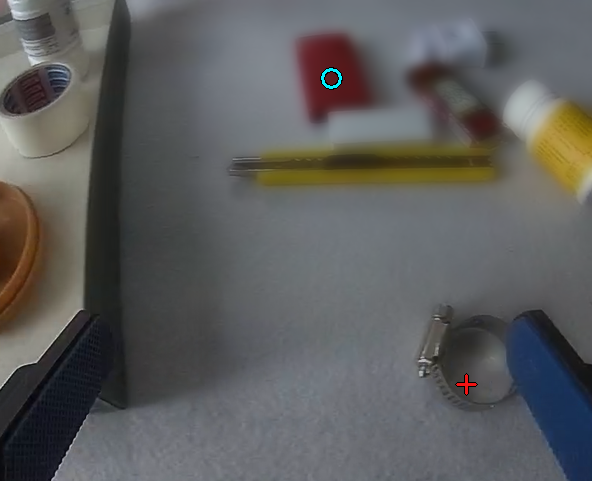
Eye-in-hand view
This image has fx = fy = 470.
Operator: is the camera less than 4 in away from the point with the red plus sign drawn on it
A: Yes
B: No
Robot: B
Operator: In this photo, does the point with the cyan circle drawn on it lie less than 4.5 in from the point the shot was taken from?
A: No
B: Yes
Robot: A
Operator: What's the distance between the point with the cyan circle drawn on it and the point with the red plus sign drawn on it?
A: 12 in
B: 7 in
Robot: B
